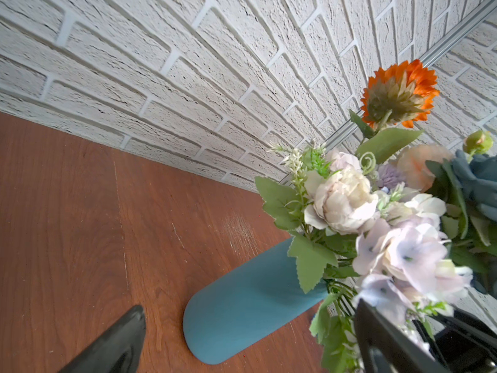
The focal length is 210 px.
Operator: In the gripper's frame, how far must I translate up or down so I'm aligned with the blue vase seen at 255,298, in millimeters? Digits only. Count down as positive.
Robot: 138
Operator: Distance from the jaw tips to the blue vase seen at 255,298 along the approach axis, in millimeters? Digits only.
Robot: 117
